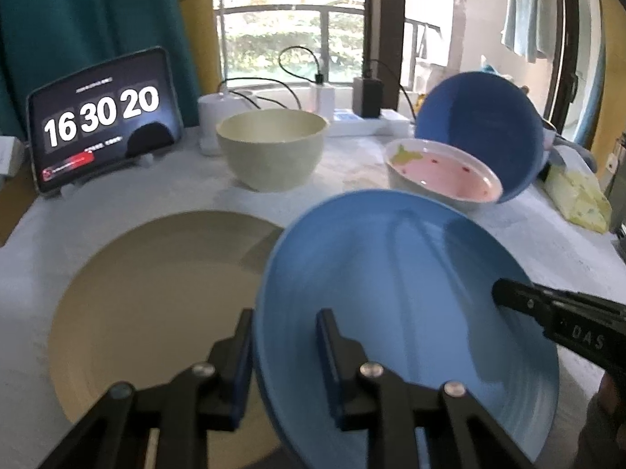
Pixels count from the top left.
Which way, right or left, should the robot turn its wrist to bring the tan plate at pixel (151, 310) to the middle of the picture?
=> Left.
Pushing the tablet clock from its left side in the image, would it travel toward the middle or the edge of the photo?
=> The middle.
